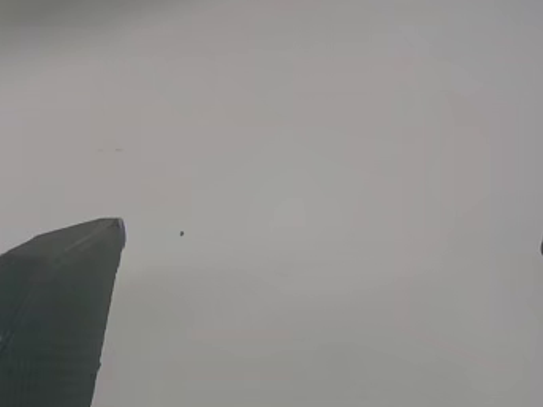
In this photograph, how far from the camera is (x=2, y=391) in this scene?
0.063m

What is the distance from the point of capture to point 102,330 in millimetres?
91

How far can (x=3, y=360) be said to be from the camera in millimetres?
64

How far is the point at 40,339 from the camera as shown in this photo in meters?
0.070

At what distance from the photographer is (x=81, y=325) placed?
0.268ft

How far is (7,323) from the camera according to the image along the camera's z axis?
0.066 m
